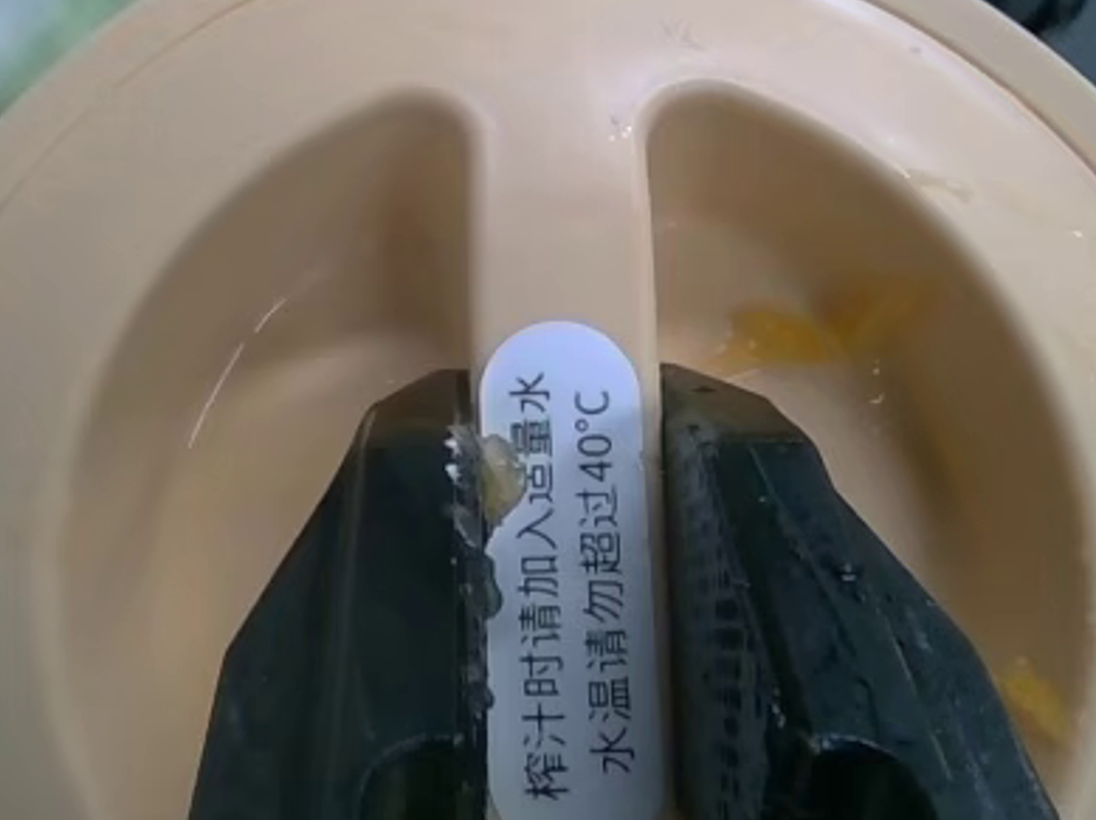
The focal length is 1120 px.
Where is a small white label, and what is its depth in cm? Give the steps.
Pixel: (573, 635)
Edges: (504, 596), (653, 592)
Size in the image = √((653 − 504)² + (596 − 592)²) = 149 px
Real size ≈ 1.1 cm
Depth = focal length × real size / size in the image = 1120 × 1.1 / 149 = 8.3 cm
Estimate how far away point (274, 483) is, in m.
0.112
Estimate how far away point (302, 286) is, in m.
0.115
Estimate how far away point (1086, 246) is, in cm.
10.6
